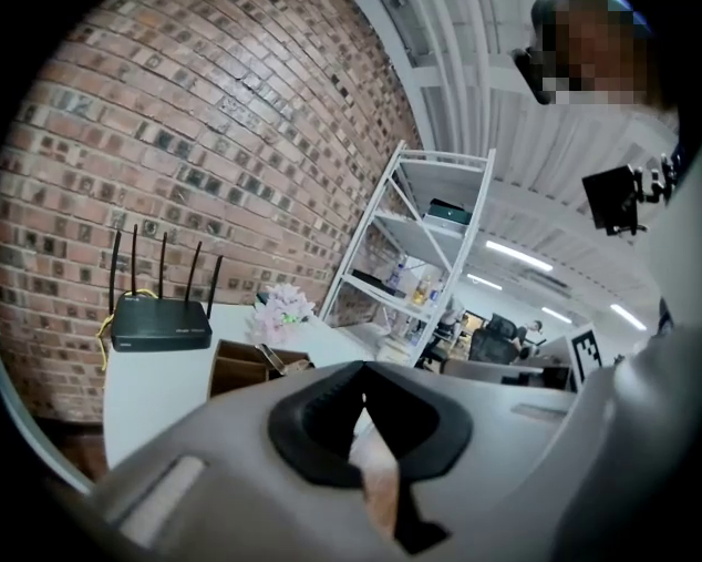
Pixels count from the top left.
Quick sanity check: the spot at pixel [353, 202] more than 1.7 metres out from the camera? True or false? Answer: false
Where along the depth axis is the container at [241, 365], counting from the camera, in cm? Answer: approx. 24.6 centimetres
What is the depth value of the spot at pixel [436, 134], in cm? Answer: approx. 140.7 centimetres
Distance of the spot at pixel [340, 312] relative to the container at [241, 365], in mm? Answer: approx. 1014 millimetres
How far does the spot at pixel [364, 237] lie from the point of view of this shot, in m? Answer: approx. 1.105 metres
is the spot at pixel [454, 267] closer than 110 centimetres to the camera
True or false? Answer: true
